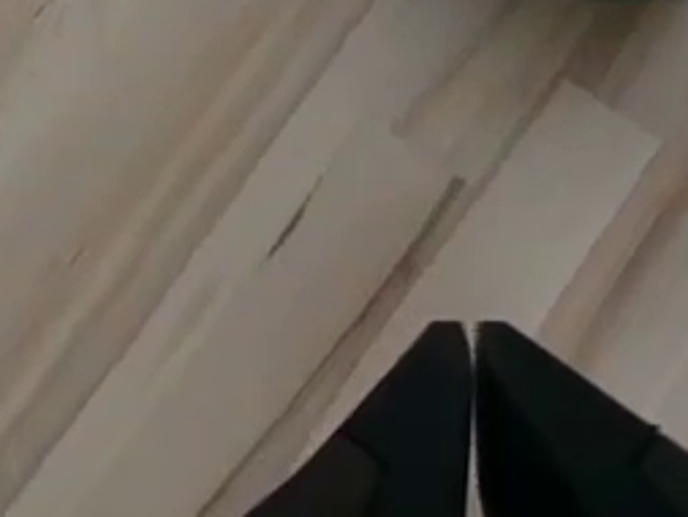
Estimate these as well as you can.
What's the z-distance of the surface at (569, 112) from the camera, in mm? Approximately 307 mm
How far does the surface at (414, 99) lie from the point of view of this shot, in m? Approximately 0.309 m
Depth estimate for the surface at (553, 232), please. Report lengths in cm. Approximately 30.7 cm
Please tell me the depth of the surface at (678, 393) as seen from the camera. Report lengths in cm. Approximately 30.5 cm
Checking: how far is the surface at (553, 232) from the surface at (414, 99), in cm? Approximately 6.8 cm
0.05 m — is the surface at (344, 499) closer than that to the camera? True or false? False
